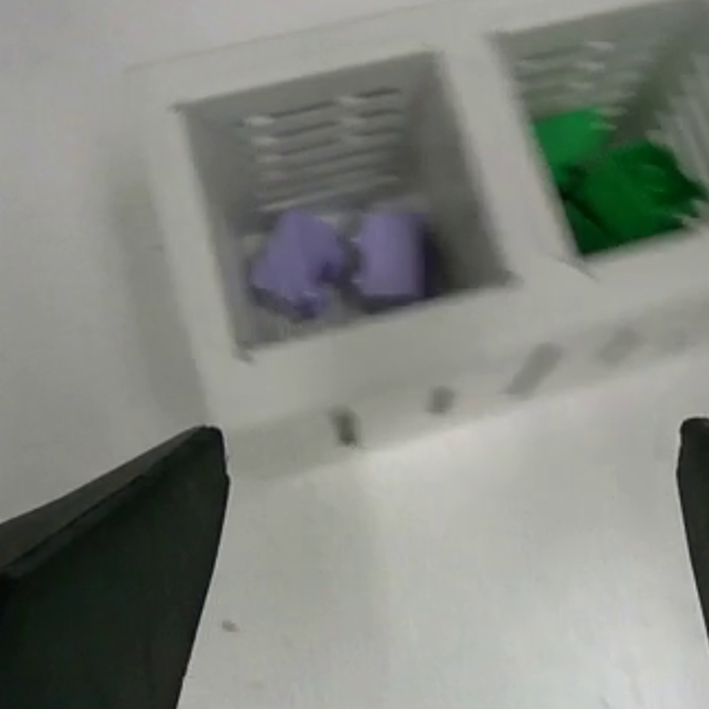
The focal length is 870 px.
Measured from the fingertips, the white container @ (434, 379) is 3.5in away.
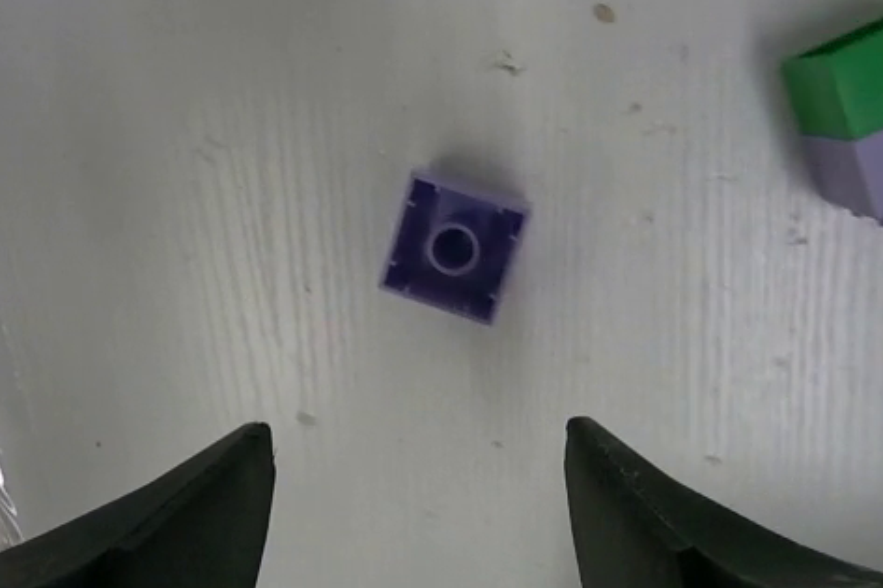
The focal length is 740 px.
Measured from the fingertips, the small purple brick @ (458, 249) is 2.3in away.
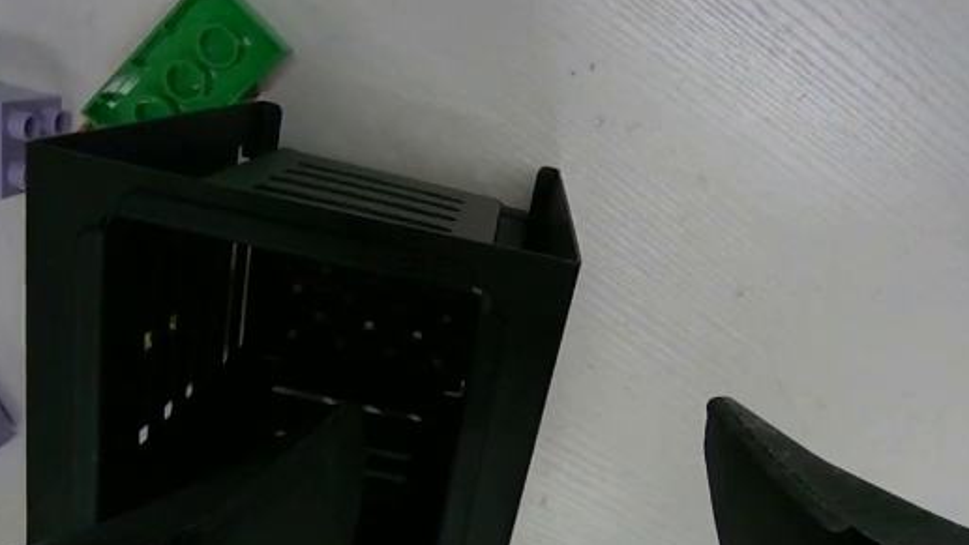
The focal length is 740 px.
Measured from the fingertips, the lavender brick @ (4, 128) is 8.0in away.
